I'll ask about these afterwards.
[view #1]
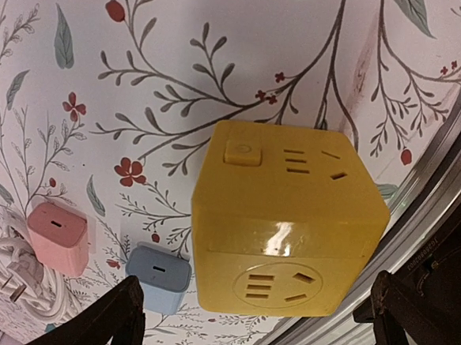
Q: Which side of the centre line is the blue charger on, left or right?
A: left
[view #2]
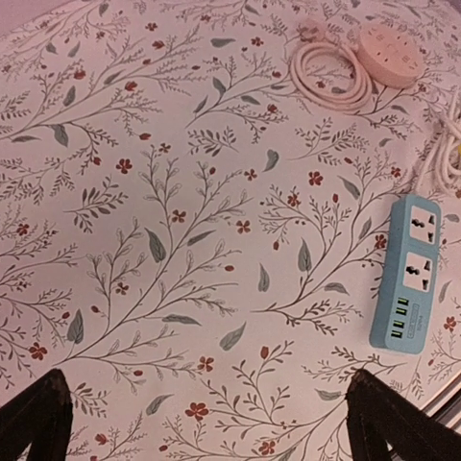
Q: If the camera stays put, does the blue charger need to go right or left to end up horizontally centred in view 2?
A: left
